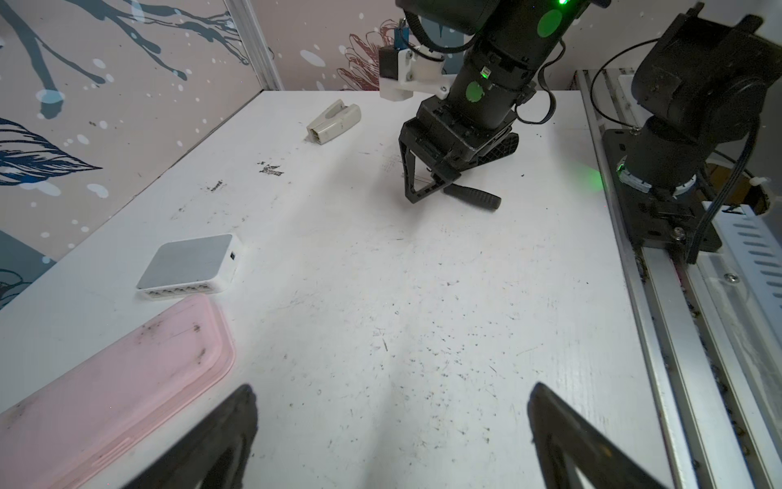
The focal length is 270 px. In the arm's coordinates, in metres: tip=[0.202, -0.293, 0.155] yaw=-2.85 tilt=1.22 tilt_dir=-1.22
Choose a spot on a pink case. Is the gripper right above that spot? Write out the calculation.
Pink case: at (66, 432)
Where the gripper would land: (417, 457)
Error right in the picture ≈ -0.272 m
Error up in the picture ≈ 0.017 m
Picture right, in the arm's axes = (cos(yaw), sin(yaw)) = (cos(-2.85), sin(-2.85)) = (-0.958, -0.287)
Picture up, in the arm's axes = (-sin(yaw), cos(yaw)) = (0.287, -0.958)
Move = error right × picture right + error up × picture up = -0.272 × (-0.958, -0.287) + 0.017 × (0.287, -0.958) = (0.265, 0.062) m
Goal = tip + move = (0.202, -0.293) + (0.265, 0.062) = (0.467, -0.231) m
Length of the move = √(0.265² + 0.062²) = 0.272 m
Lined up (within 0.02 m)? 0.272 ≥ 0.02, so no
